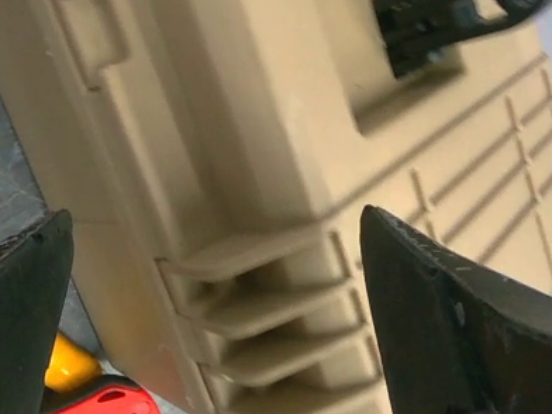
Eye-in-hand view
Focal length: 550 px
whats the distance to the ribbed hinge at pixel 271,333 from the gripper fingers
(Unit: millimetres) Format: JSON
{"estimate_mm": 49}

